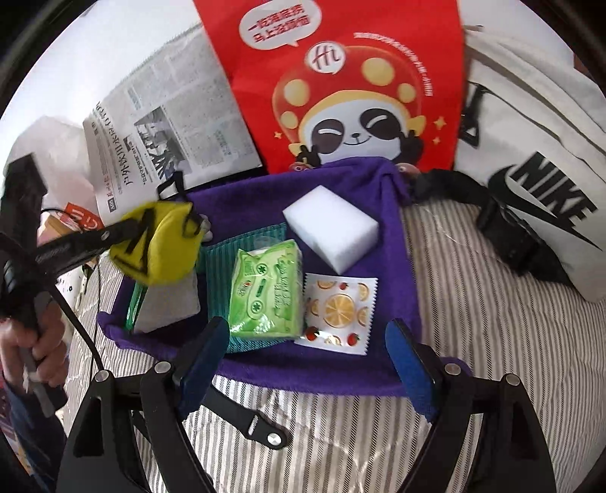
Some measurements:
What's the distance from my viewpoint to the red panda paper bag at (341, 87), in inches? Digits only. 6.7
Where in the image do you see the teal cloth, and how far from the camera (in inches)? (246, 243), 8.9 inches
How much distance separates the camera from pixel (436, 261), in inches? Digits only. 7.6
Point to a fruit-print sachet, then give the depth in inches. (337, 309), 7.2 inches
